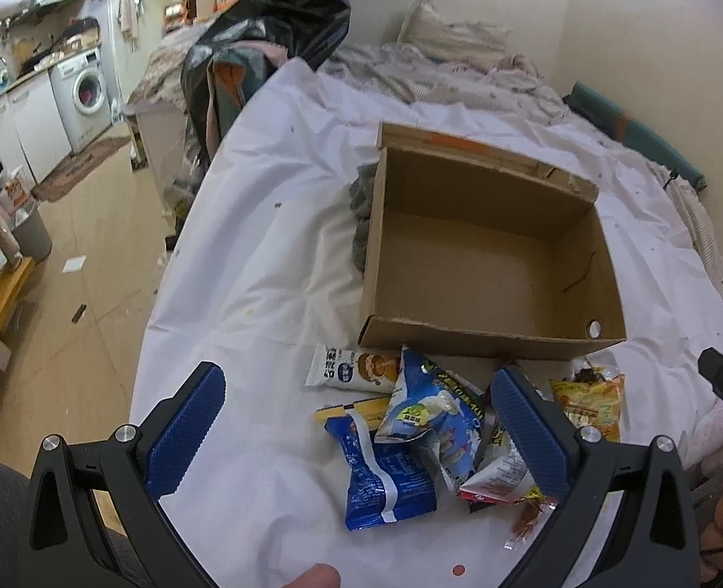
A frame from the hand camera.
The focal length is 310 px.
(1) Given the spot at pixel (418, 205) and the spot at pixel (356, 217), return the one closer to the camera. Use a full sentence.
Solution: In the depth comparison of the spot at pixel (418, 205) and the spot at pixel (356, 217), the closer one is the spot at pixel (418, 205).
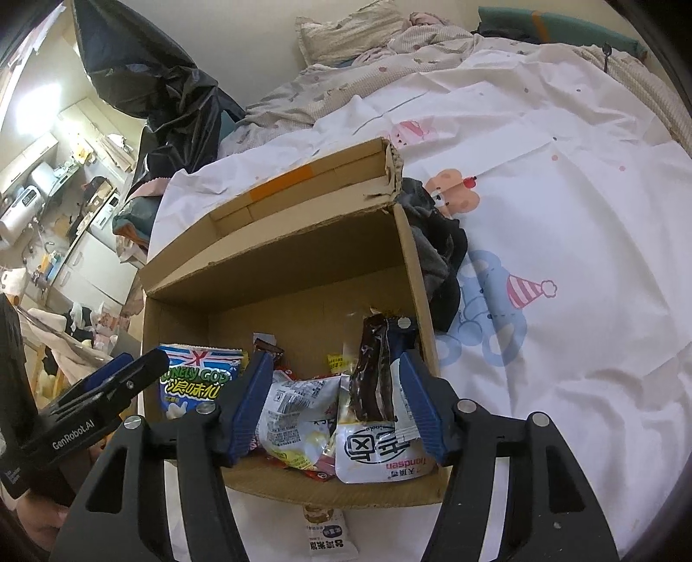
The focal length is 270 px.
(2) Given the spot at pixel (287, 414) and the spot at pixel (284, 489), return the one closer to the camera. Use a full sentence.
Solution: In the depth comparison of the spot at pixel (287, 414) and the spot at pixel (284, 489), the closer one is the spot at pixel (284, 489).
